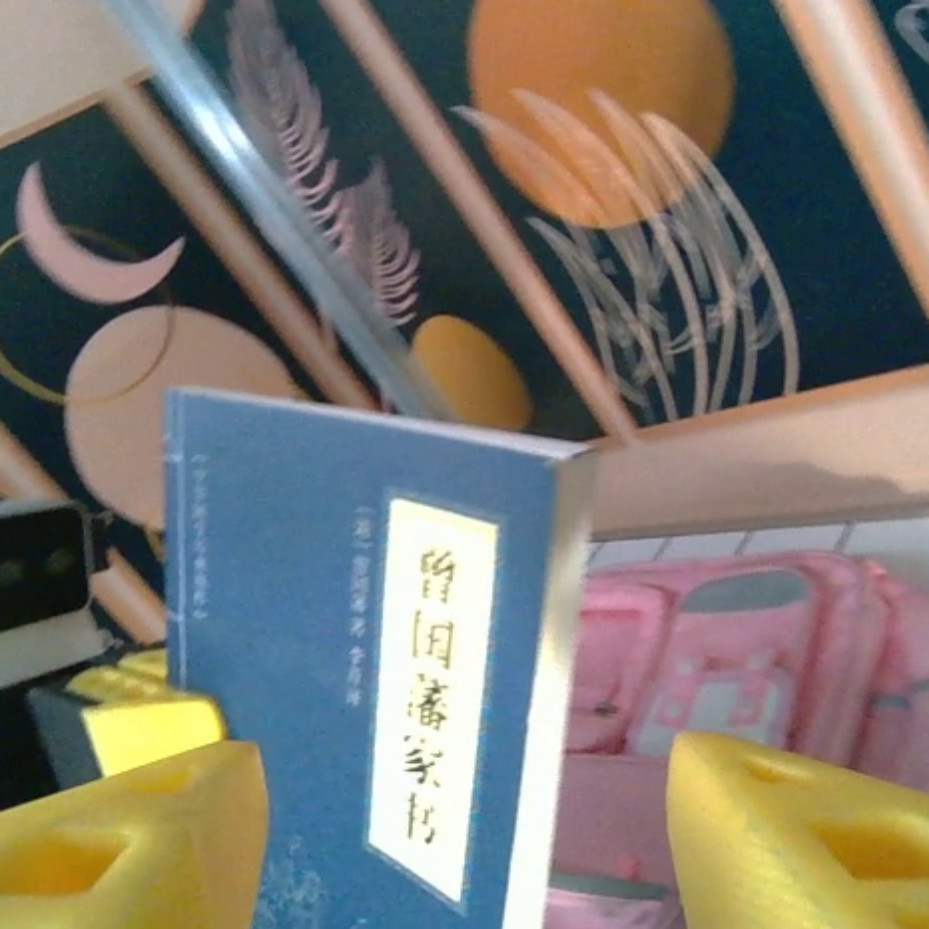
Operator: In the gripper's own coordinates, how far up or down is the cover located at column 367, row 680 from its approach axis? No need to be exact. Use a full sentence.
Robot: The TCP, moving up or down in the gripper's frame to center on the cover located at column 367, row 680, needs to go 6 centimeters down.
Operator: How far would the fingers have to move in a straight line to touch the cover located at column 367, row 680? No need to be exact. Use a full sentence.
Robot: The separation between the fingertips and the cover measures 10 centimeters.
